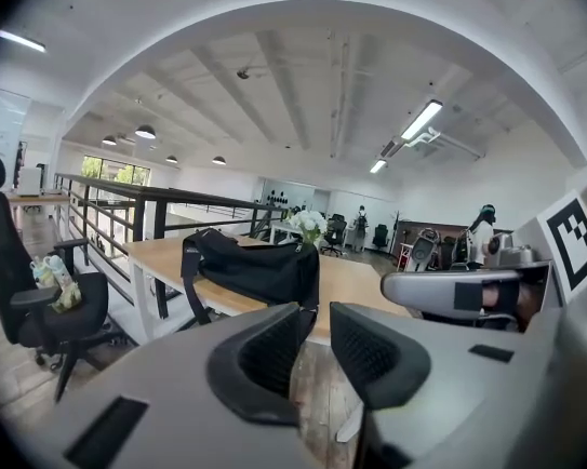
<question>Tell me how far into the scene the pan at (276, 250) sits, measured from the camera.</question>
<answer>I can't see the pan here.</answer>
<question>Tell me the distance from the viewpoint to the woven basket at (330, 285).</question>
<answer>I can't see the woven basket here.</answer>
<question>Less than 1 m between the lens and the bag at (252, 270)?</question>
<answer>Yes</answer>
